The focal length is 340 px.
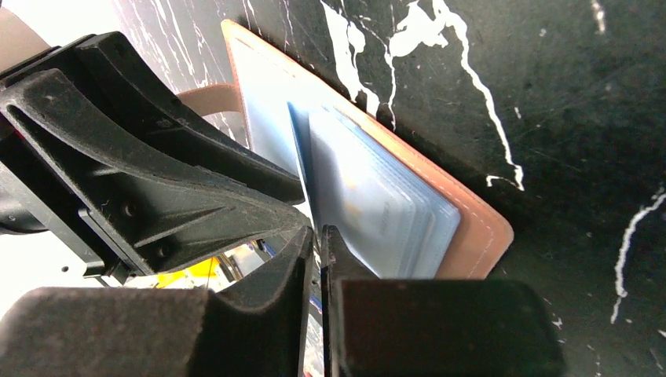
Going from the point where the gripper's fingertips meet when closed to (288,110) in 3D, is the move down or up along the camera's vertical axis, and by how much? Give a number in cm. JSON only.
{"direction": "up", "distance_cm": 5.3}

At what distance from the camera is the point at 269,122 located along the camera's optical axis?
177 mm

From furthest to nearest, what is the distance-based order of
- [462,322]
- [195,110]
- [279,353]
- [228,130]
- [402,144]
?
[228,130], [195,110], [402,144], [279,353], [462,322]

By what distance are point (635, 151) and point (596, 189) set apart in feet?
0.037

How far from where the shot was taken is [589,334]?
0.293ft

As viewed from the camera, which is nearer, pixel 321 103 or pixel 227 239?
pixel 321 103

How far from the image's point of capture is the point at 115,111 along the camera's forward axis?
16.1cm

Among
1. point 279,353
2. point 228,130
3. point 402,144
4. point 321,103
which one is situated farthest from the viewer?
point 228,130

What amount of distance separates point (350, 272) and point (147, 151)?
0.105 meters

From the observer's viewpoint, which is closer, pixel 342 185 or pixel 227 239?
pixel 342 185

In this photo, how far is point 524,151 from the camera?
78 mm

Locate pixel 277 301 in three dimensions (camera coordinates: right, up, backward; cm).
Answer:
(-1.2, -2.3, -7.2)

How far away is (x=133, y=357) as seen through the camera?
0.029 m

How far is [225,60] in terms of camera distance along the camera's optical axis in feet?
0.661

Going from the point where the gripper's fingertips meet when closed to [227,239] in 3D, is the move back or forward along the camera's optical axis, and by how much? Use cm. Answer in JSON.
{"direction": "forward", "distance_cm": 2.6}

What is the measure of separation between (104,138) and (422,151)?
117 millimetres

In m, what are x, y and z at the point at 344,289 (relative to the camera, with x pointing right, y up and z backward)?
(0.001, -0.011, -0.040)

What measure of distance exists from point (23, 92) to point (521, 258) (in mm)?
163

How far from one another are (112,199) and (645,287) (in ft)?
0.584

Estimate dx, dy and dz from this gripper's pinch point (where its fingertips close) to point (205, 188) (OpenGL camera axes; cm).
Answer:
(-4.9, 1.9, -0.2)

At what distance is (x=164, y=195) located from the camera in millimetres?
155

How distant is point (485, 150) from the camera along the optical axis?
0.285 feet

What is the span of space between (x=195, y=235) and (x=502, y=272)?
141 millimetres

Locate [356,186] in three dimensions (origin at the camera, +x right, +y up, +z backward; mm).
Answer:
(9, 2, -133)

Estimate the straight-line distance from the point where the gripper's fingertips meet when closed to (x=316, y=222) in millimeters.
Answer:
29

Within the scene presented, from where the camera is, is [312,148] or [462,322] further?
[312,148]

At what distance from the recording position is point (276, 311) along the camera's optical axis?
0.233 feet
